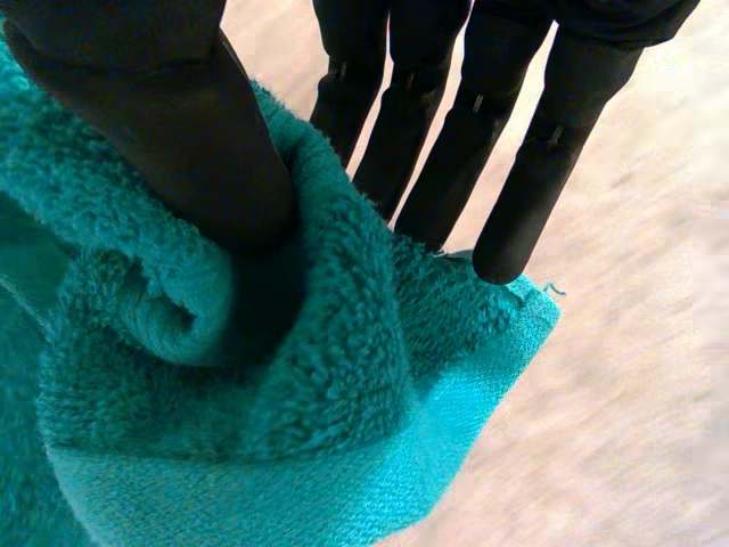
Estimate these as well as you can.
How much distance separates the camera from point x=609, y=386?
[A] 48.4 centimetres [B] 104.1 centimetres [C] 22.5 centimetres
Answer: [A]
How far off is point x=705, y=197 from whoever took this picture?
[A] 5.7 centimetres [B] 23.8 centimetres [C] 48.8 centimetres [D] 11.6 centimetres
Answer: [C]
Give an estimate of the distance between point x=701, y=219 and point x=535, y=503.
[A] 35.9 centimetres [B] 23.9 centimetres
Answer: [A]
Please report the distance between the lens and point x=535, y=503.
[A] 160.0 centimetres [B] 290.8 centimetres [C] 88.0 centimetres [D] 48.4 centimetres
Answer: [D]
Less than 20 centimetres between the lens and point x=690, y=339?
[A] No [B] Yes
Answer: [A]
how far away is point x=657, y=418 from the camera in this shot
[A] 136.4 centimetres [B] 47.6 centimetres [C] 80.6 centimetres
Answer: [B]
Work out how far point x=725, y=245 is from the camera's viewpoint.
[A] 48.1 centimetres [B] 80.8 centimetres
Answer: [A]
